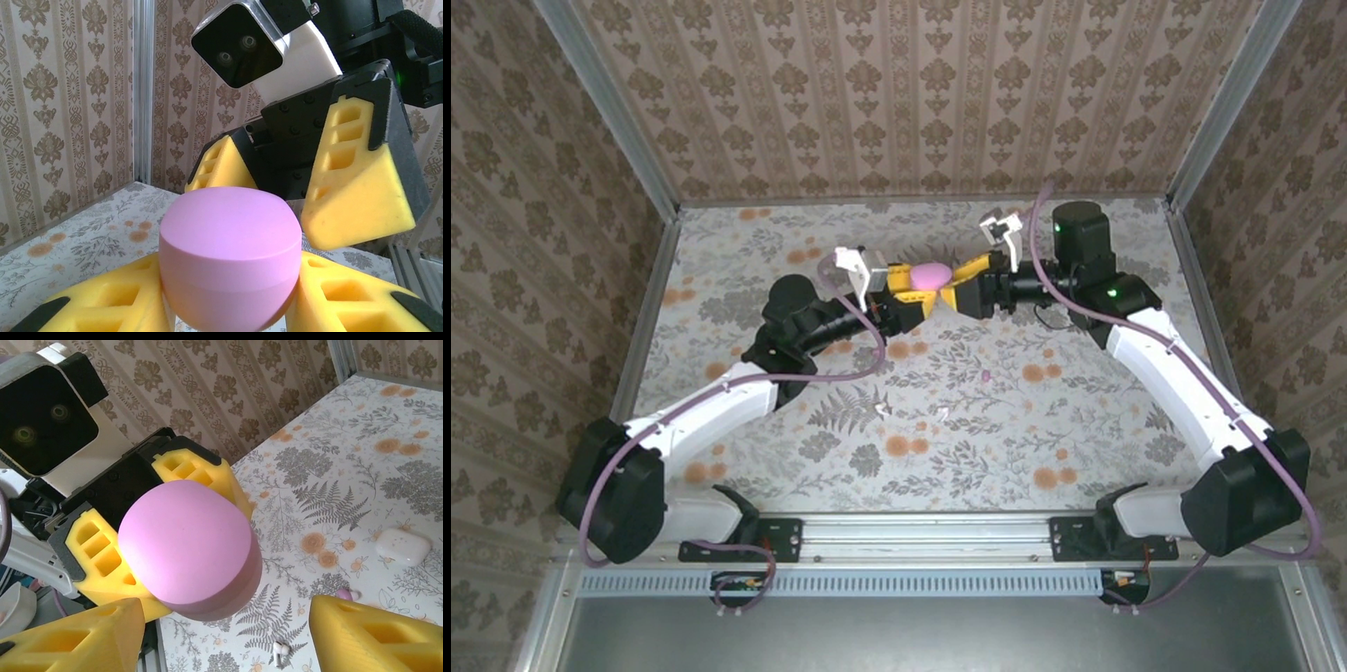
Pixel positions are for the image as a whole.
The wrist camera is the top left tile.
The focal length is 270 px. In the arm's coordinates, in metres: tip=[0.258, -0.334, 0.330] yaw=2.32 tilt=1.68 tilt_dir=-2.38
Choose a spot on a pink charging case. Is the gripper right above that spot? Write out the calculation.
Pink charging case: at (232, 241)
Going straight down, the gripper lands at: (229, 265)
Error right in the picture ~ -0.002 m
Error up in the picture ~ -0.023 m (measured in the arm's xy plane; from this camera angle, the point appears above the landing spot)
Picture right, in the arm's axes = (cos(yaw), sin(yaw)) = (cos(2.32), sin(2.32)) = (-0.681, 0.732)
Picture up, in the arm's axes = (-sin(yaw), cos(yaw)) = (-0.732, -0.681)
Move = error right * picture right + error up * picture up = -0.002 * (-0.681, 0.732) + (-0.023) * (-0.732, -0.681) = (0.018, 0.014) m
New position = tip + move = (0.258, -0.334) + (0.018, 0.014) = (0.276, -0.320) m
Distance to move = sqrt(0.018**2 + 0.014**2) = 0.023 m
Lined up (within 0.02 m)? 0.023 >= 0.02, so no
